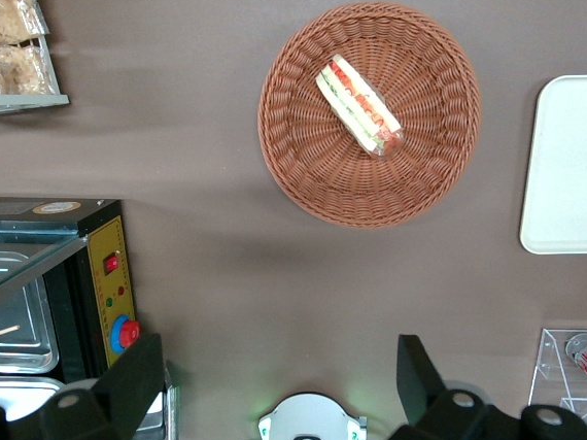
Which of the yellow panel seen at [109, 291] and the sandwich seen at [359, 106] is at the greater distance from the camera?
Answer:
yellow panel
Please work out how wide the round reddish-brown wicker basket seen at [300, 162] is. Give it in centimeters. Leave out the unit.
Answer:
29.1
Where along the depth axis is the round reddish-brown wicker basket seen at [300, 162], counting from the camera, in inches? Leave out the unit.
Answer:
23.2
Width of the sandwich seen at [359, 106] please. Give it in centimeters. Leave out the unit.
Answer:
5.1
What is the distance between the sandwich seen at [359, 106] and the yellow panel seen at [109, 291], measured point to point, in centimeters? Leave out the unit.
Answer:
45.0
